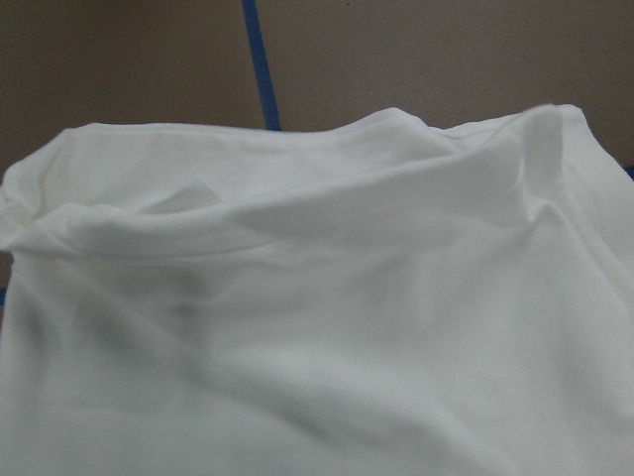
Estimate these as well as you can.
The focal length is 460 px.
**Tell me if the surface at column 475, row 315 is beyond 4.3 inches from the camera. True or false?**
True.

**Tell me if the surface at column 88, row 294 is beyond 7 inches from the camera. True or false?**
True.

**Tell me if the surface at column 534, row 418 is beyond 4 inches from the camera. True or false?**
True.

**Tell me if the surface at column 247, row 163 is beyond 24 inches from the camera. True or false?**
False.

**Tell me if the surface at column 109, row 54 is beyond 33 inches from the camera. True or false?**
False.

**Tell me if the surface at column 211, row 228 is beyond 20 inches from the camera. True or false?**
False.

